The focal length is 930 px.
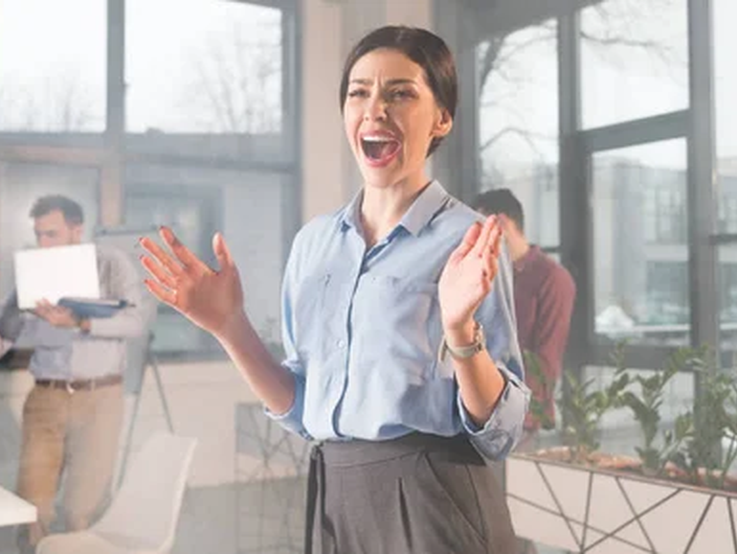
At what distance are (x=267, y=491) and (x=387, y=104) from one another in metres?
1.86

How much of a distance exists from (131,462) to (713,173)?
5.95 feet

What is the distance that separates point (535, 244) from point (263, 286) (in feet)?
2.76

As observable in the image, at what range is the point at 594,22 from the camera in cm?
272

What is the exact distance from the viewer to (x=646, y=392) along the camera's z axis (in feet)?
8.38

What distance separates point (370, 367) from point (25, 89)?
1.69 meters

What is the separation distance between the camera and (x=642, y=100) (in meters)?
2.62

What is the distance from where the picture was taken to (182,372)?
2782 mm

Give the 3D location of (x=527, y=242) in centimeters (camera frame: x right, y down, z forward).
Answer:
(48, -10, 280)

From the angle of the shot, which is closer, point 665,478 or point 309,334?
point 309,334

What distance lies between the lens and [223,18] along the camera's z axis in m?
2.83

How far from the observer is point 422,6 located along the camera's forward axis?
292cm

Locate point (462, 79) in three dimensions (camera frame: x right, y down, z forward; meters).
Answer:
(0.30, -0.62, 2.93)

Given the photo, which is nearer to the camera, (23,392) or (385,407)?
(385,407)

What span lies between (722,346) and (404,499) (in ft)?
4.91

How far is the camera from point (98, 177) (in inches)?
104

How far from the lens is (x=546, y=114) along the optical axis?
9.39ft

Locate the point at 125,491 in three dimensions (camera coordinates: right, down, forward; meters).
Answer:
(-0.69, 0.61, 2.66)

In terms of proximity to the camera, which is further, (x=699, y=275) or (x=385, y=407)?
(x=699, y=275)

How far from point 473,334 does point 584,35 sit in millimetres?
1919

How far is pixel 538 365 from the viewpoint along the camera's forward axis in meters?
2.77
